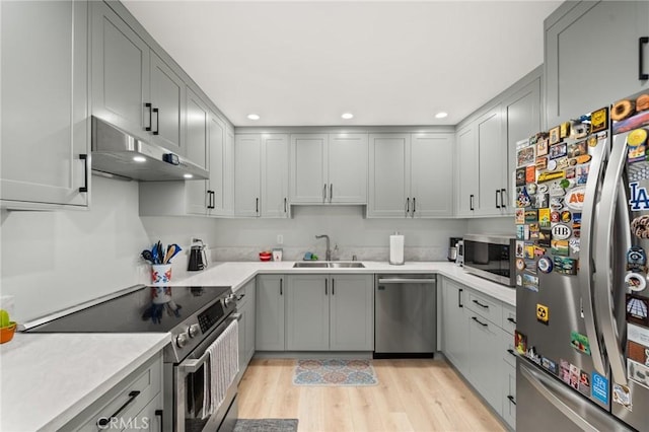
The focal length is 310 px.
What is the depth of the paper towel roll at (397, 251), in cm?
338.5
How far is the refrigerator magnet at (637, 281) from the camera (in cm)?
96.8
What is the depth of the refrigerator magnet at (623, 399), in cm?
103.1
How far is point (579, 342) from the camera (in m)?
1.185
